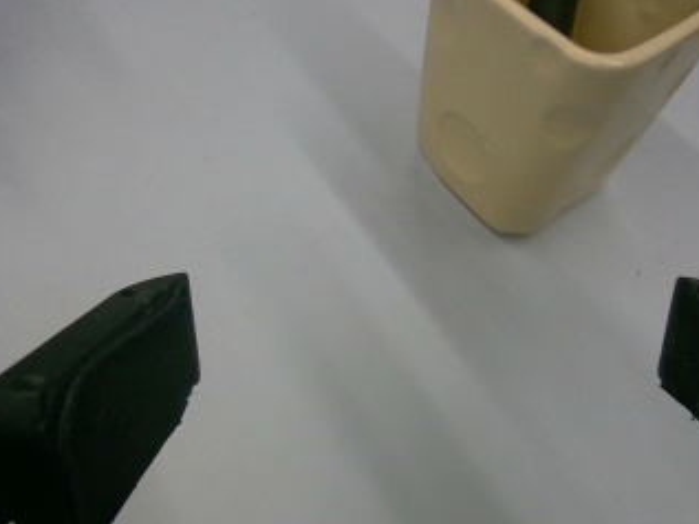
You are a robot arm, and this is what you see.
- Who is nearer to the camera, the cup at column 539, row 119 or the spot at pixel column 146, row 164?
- The cup at column 539, row 119.
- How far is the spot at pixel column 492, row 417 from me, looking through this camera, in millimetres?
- 193 millimetres.
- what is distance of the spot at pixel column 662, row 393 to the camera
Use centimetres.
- 19 centimetres.
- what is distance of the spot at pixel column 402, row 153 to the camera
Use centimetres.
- 25 centimetres.
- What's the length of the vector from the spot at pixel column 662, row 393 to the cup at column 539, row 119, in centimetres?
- 13 centimetres.
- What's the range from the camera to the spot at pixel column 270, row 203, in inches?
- 10 inches.
